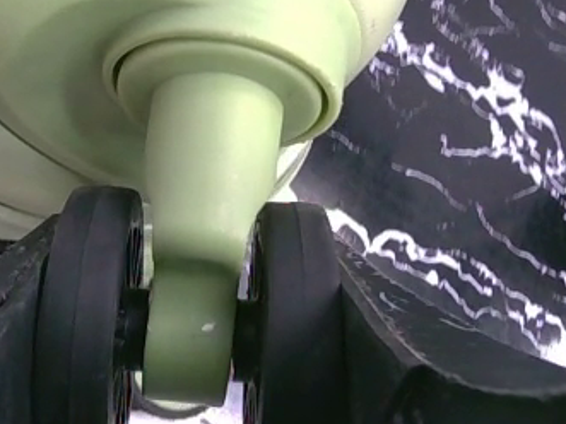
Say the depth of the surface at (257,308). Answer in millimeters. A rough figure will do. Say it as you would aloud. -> Ninety-six millimetres.
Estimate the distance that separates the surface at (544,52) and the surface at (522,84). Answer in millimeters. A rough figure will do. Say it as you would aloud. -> Thirty-eight millimetres.
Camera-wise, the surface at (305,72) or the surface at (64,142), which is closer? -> The surface at (305,72).
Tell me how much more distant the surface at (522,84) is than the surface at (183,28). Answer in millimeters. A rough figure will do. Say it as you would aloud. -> Three hundred fifty-four millimetres.
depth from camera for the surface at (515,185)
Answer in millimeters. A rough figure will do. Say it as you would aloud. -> Four hundred thirty-seven millimetres.
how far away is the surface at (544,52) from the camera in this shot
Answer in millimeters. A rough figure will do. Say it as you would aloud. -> Four hundred eighty millimetres.
